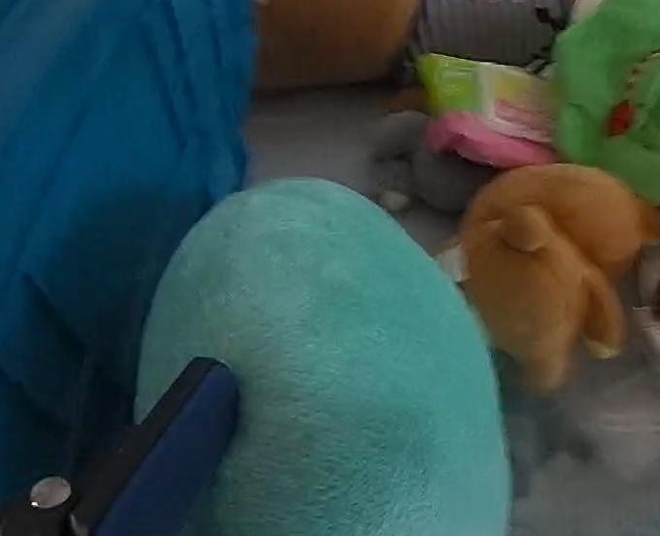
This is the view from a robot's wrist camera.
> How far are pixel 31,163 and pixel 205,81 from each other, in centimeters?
16.9 cm.
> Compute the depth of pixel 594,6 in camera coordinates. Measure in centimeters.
37.4 cm.
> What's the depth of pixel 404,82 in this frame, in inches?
21.5 in.
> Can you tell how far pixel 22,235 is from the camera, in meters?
0.157 m.
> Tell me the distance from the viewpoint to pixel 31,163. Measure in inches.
6.3 in.
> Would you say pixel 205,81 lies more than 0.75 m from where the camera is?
No.
